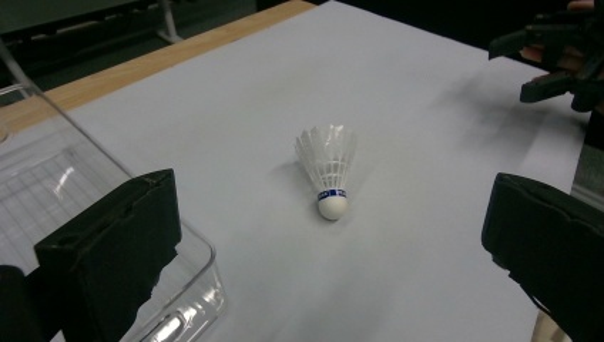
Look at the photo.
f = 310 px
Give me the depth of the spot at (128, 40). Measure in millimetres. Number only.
1678
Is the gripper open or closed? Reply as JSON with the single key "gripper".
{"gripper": "open"}
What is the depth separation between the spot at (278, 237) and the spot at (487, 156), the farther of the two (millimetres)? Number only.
89
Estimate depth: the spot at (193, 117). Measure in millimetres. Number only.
372
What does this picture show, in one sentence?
A white shuttlecock with a blue band lies on a white surface between dark gripper jaws, with a clear plastic container to the left.
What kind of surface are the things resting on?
They are on a flat white tabletop or sheet with a light wood-coloured edge.
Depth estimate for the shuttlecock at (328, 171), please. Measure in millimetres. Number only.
279
